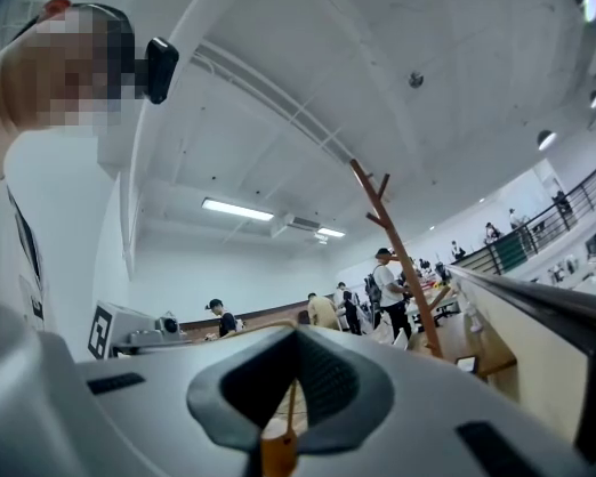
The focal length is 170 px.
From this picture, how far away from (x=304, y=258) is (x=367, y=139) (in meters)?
3.644

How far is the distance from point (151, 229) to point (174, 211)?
0.598 m

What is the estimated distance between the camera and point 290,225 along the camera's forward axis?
3.303 metres

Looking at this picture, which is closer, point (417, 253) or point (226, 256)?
point (226, 256)

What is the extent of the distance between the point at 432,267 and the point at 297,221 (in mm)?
4567

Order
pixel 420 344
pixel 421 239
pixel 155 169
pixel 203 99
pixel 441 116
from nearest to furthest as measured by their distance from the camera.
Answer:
pixel 420 344, pixel 203 99, pixel 155 169, pixel 441 116, pixel 421 239

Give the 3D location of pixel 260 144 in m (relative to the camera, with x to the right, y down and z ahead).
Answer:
(-0.530, -1.343, 2.243)

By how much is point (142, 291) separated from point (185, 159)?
85.86 inches

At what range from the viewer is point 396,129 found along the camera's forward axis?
262.6cm

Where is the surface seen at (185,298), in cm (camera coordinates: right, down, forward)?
(-197.8, 106.0, 263.9)

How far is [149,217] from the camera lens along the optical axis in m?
2.437

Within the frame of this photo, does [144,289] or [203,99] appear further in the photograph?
[144,289]

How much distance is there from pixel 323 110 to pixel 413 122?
189.7 cm

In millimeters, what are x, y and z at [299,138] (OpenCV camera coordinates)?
(23, -1377, 2172)

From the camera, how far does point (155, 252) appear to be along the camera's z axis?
2.536 metres

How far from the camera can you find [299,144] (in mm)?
2255

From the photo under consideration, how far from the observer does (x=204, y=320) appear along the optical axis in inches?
107.32

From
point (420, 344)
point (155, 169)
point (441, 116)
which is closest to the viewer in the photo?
point (420, 344)

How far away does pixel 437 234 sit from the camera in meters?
4.480

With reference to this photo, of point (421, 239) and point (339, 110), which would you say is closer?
point (339, 110)

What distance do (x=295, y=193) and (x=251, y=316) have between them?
2.735 meters

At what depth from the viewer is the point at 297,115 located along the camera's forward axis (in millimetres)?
1977

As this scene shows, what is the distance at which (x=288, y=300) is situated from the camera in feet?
13.897
